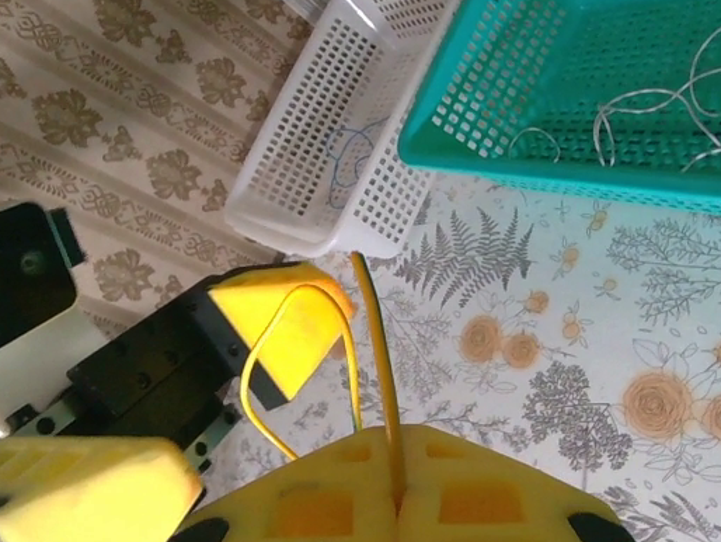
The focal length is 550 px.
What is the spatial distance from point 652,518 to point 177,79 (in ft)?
2.23

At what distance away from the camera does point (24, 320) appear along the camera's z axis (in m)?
0.19

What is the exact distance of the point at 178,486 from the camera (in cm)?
12.7

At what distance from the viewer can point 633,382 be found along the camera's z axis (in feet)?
1.13

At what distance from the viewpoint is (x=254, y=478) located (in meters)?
0.60

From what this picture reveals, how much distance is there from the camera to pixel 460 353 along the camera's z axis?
1.501 ft

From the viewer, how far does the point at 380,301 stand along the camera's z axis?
0.56 m

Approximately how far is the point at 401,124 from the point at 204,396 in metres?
0.32

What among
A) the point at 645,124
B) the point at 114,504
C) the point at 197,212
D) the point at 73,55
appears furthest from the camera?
the point at 197,212

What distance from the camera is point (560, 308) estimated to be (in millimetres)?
404

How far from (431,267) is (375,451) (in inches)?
17.55

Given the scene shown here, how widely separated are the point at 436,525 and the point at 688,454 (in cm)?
31.4

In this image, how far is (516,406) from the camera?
401 mm

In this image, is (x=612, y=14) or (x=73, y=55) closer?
(x=612, y=14)

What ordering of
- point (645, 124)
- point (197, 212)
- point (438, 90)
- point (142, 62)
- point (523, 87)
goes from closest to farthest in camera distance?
point (645, 124)
point (438, 90)
point (523, 87)
point (142, 62)
point (197, 212)

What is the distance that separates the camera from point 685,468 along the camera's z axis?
0.31 metres

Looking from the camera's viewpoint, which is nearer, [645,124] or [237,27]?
[645,124]

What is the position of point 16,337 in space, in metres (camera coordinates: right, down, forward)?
(-0.115, 0.022, 0.189)

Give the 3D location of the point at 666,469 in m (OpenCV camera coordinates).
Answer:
(0.179, 0.116, 0.313)

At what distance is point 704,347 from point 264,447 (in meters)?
0.45

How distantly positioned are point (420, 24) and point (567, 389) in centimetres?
47.9

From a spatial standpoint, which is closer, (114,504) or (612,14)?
(114,504)

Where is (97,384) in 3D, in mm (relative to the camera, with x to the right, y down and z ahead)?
(-92, 40, 199)
